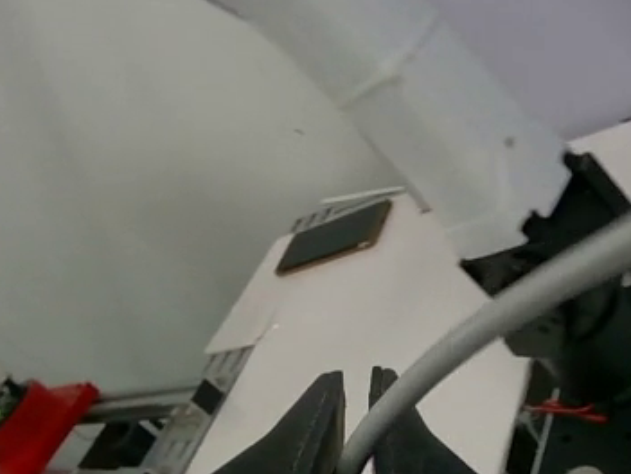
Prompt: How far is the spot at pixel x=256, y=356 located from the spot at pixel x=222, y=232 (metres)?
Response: approx. 0.342 meters

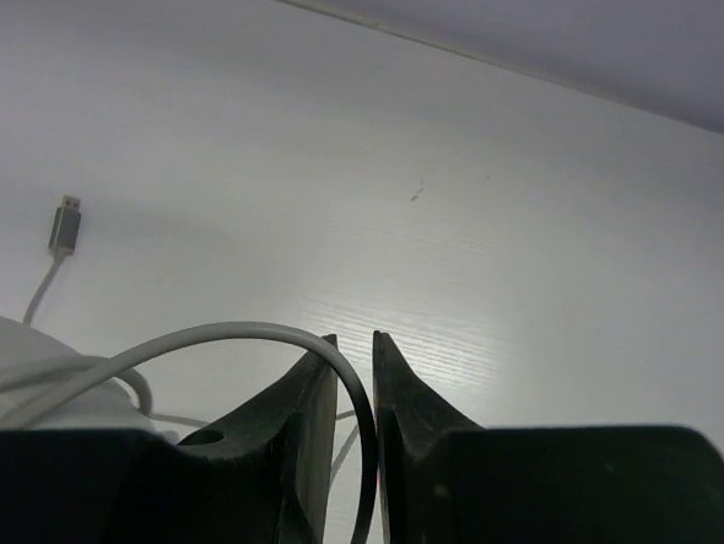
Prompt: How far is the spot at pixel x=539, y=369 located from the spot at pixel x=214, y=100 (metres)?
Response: approx. 0.395 meters

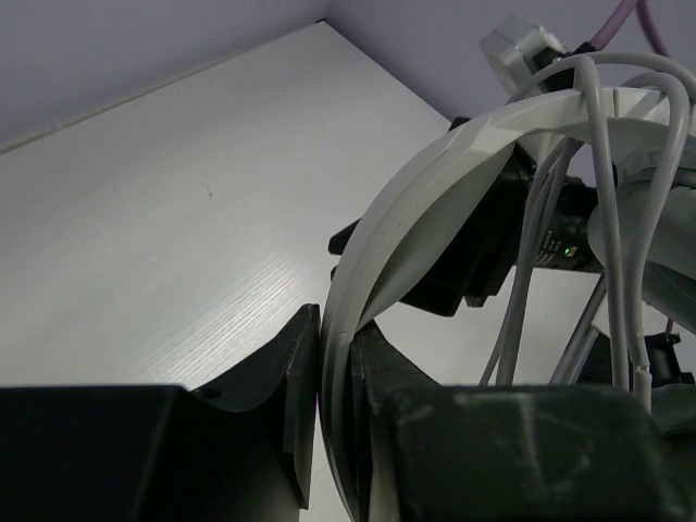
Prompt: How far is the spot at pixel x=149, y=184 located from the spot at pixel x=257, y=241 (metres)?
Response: approx. 0.158 meters

